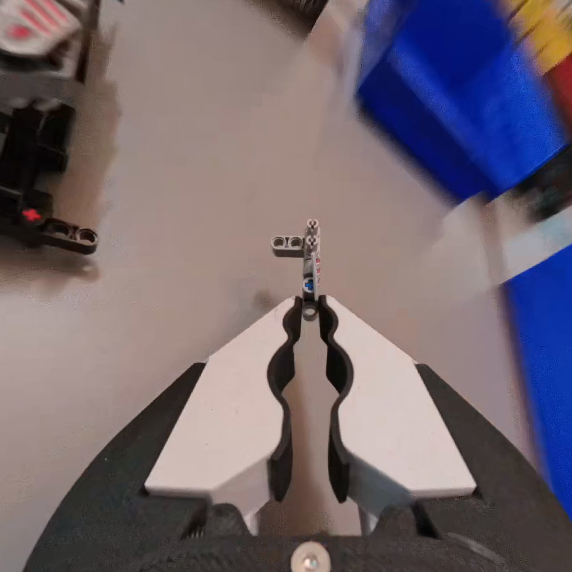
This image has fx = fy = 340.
Prompt: need distance the tabletop at pixel column 212, row 145 to the grey sub-assembly at pixel column 307, row 252
Response: 10.9 centimetres

Prompt: need distance pixel column 519, row 221 to pixel column 197, row 465
Response: 64.8 centimetres

Prompt: need distance pixel column 404, row 289 to pixel column 391, row 149
Response: 17.1 centimetres

Prompt: need distance pixel column 29, row 224 to pixel column 21, row 24
Response: 5.5 centimetres

Prompt: What's the range from the camera to pixel column 197, row 465?
Response: 6.5 centimetres

Prompt: As seen in the photo, which lies farther from the camera: the grey sub-assembly at pixel column 307, row 252 or the tabletop at pixel column 212, row 145?
Response: The tabletop

Prompt: How far off is pixel column 404, row 289 from whoever took this picture?
Response: 27.0 centimetres

